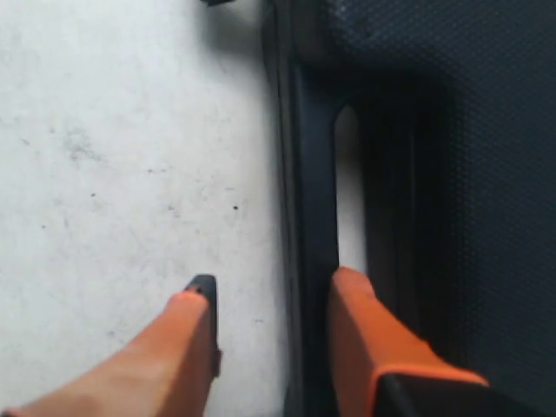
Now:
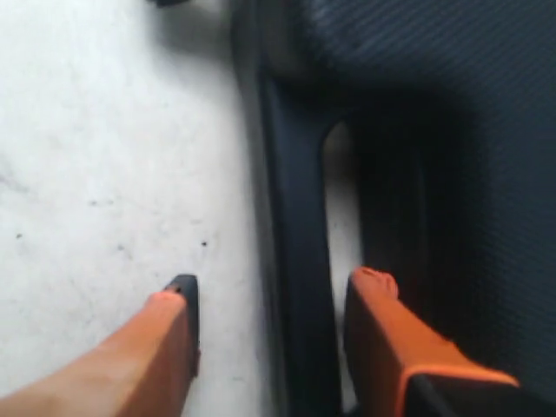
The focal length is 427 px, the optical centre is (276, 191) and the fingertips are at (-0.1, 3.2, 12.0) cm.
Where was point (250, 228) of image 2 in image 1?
[272, 197]
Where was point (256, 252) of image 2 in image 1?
[277, 218]
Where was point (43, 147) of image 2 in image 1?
[112, 124]
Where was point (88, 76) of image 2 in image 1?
[149, 67]
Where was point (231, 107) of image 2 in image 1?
[260, 95]
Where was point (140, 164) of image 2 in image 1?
[187, 140]
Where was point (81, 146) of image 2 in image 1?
[141, 124]
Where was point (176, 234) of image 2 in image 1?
[214, 198]
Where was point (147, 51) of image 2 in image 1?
[195, 47]
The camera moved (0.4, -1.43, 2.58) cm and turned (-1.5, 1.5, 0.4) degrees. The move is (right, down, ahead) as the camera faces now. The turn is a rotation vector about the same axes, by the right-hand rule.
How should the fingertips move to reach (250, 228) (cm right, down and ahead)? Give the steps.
Match in image 1: (272, 197)
Lens distortion: small
Corrected for the turn = (272, 197) rotated by (1.5, -1.5, -0.4) degrees = (261, 186)
Parallax in y = 186 − 228 = -42 px
Pixels from centre = 186 − 191 = -5 px
Depth = (focal length × move down − pixels from centre × move ahead) ÷ parallax = (427 × (-1.43) − (-5) × 2.58) ÷ (-42) = (-610.61 − (-12.9)) ÷ (-42) = -597.71 ÷ (-42) = 14.2 cm
Right of the camera = (x − centre x) × depth ÷ focal length = (250 − 276) × 14.2 ÷ 427 = -0.9 cm
Down from the camera = (y − centre y) × depth ÷ focal length = (228 − 191) × 14.2 ÷ 427 = 1.2 cm
From the fingertips = (right, down, depth) − fingertips = (-0.9, 1.2, 14.2) − (-0.1, 3.2, 12.0) = (-0.8, -2.0, 2.2) cm
Between the fingers? no
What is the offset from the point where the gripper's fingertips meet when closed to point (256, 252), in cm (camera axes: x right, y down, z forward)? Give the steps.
Match in image 1: (277, 218)
Lens distortion: small
Corrected for the turn = (277, 218) rotated by (1.5, -1.5, -0.4) degrees = (266, 207)
Parallax in y = 207 − 252 = -45 px
Pixels from centre = 207 − 191 = 16 px
Depth = (focal length × move down − pixels from centre × move ahead) ÷ parallax = (427 × (-1.43) − 16 × 2.58) ÷ (-45) = (-610.61 − 41.28) ÷ (-45) = -651.89 ÷ (-45) = 14.5 cm
Right of the camera = (x − centre x) × depth ÷ focal length = (256 − 276) × 14.5 ÷ 427 = -0.7 cm
Down from the camera = (y − centre y) × depth ÷ focal length = (252 − 191) × 14.5 ÷ 427 = 2.1 cm
From the fingertips = (right, down, depth) − fingertips = (-0.7, 2.1, 14.5) − (-0.1, 3.2, 12.0) = (-0.6, -1.1, 2.5) cm
Between the fingers? no
